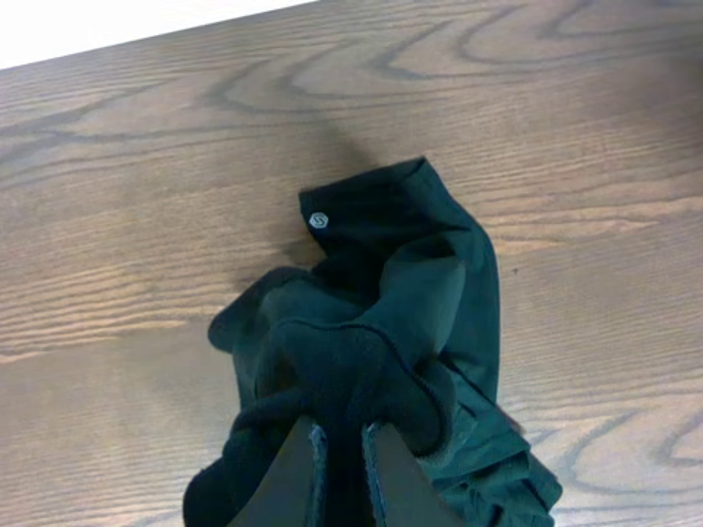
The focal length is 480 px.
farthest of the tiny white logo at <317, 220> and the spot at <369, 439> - the tiny white logo at <317, 220>
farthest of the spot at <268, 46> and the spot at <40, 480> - the spot at <268, 46>
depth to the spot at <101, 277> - 20 inches
